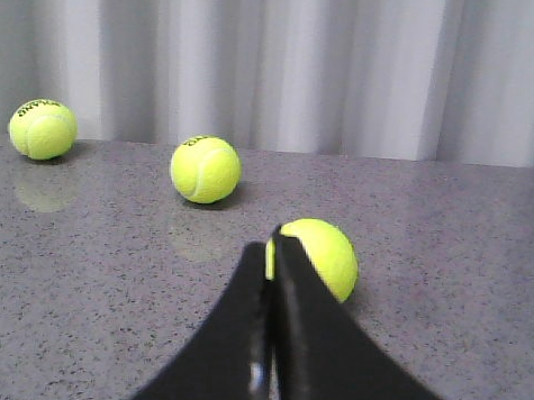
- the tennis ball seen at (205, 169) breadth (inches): 3
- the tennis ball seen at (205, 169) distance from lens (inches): 20
